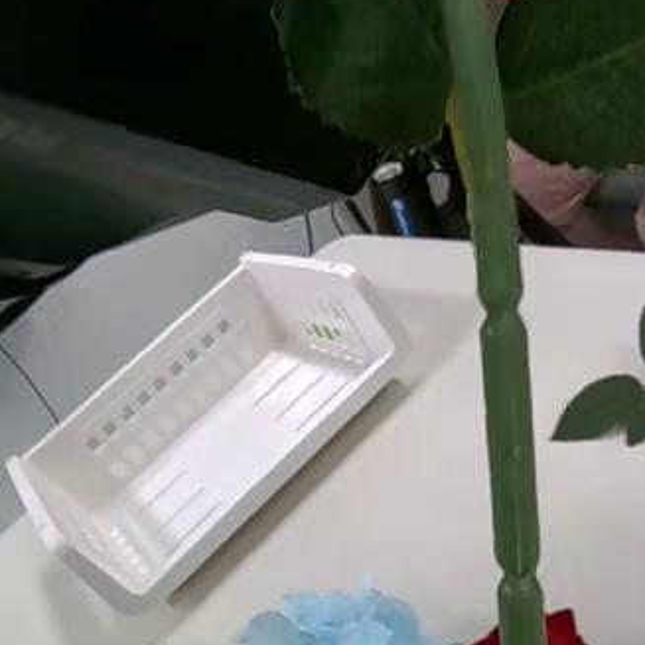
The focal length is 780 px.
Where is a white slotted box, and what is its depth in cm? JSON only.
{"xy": [144, 482], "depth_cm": 87.9}
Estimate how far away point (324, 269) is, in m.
0.756
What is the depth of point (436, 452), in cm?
65.0
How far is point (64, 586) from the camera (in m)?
0.821
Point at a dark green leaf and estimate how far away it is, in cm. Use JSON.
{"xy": [602, 407], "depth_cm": 56.8}
